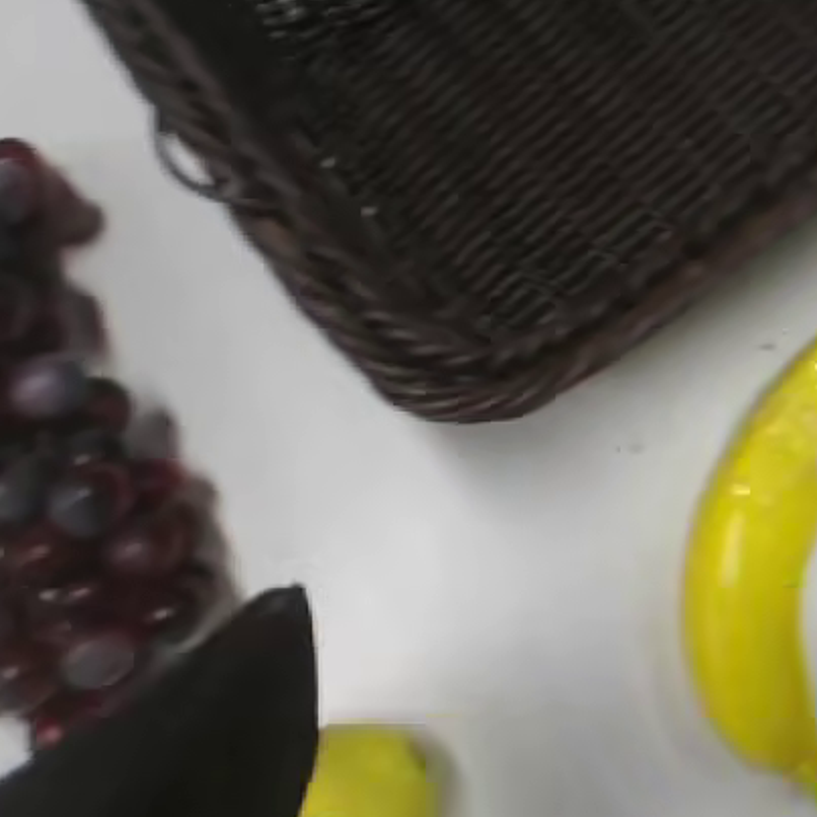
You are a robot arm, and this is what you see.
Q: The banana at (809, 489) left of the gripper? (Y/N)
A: N
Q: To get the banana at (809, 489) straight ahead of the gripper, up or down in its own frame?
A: down
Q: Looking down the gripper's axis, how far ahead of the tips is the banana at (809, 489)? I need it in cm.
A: around 17.7 centimetres
